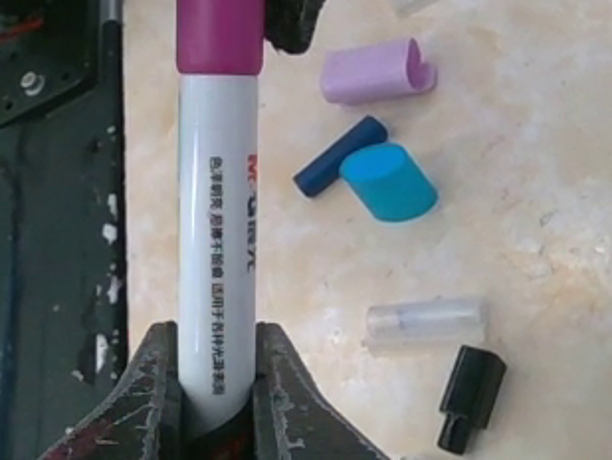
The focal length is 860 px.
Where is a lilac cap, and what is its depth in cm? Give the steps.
Position in the image: (381, 70)
Edges: (322, 83), (425, 63)
Span in the image = sqrt((425 - 322)^2 + (83 - 63)^2) = 105 px
Actual span ≈ 4.2 cm
Distance from the camera = focal length * actual span / span in the image = 860 * 4.2 / 105 = 34.4 cm
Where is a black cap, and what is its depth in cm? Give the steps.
Position in the image: (480, 367)
Edges: (451, 452), (485, 351)
Span in the image = sqrt((485 - 451)^2 + (452 - 351)^2) = 107 px
Actual span ≈ 3.3 cm
Distance from the camera = focal length * actual span / span in the image = 860 * 3.3 / 107 = 26.5 cm
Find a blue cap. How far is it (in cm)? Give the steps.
Position in the image: (387, 179)
Edges: (363, 202), (415, 163)
Span in the image = sqrt((415 - 363)^2 + (202 - 163)^2) = 65 px
Actual span ≈ 2.4 cm
Distance from the camera = focal length * actual span / span in the image = 860 * 2.4 / 65 = 31.8 cm
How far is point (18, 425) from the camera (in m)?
0.37
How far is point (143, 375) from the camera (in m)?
0.12
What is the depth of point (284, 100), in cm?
38.7
